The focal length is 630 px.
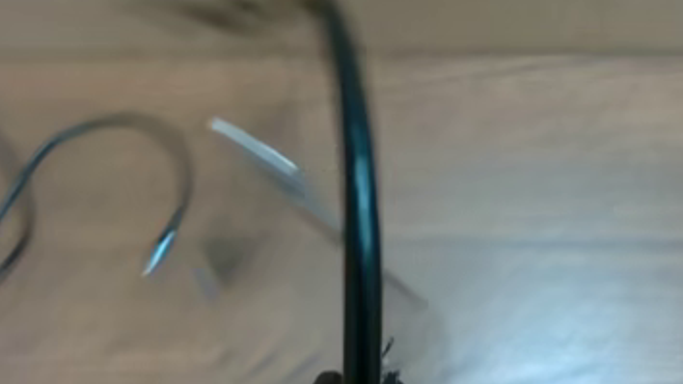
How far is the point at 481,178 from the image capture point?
0.490 m

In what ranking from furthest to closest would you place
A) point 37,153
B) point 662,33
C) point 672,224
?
point 37,153, point 662,33, point 672,224

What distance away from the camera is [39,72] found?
582 mm

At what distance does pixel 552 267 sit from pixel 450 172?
0.106 m

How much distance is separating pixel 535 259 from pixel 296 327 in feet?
0.604

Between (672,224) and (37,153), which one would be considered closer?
(672,224)

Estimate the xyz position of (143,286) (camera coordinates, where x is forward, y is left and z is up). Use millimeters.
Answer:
(493, 153, -73)

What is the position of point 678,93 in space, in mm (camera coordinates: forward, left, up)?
(495, -274, 80)

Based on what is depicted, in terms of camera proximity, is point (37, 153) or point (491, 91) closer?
point (491, 91)

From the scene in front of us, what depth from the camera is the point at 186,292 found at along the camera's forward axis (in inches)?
19.17

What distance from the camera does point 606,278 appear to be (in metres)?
0.449

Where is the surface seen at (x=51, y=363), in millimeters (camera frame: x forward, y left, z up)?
(480, 218, -129)

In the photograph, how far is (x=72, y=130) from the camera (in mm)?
555

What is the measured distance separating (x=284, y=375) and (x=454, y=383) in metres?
0.121

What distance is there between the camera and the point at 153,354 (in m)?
0.472

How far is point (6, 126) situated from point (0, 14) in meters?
0.096

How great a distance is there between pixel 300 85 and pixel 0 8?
10.18 inches

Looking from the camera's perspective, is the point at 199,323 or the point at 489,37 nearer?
the point at 199,323

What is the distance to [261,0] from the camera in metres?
0.495

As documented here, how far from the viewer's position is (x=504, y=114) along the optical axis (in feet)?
1.666

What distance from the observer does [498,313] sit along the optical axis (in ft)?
1.479

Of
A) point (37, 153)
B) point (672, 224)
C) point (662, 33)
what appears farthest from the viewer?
point (37, 153)
